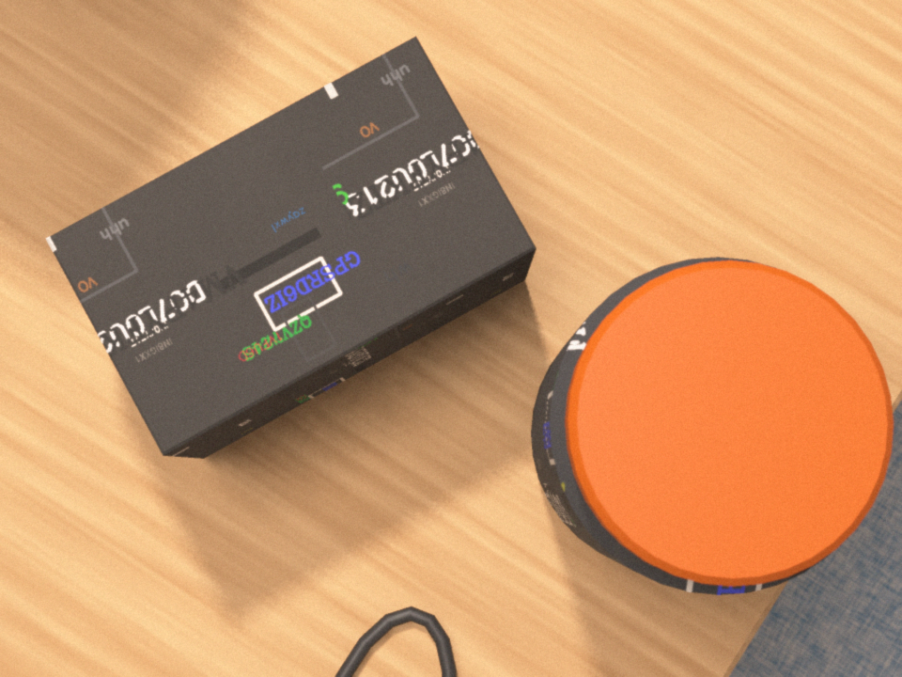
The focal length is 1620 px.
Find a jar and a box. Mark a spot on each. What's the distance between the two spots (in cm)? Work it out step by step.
Jar: at (714, 426), depth ≈ 37.9 cm
Box: at (295, 254), depth ≈ 43.7 cm
Difference across the image ≈ 11.3 cm
Depth difference = 43.7 − 37.9 = 5.8 cm
Total distance = √(difference across the image² + depth difference²) = √(11.3² + 5.8²) = 12.7 cm
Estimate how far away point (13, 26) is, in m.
0.517
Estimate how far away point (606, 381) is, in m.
0.380
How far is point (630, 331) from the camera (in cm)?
38.1
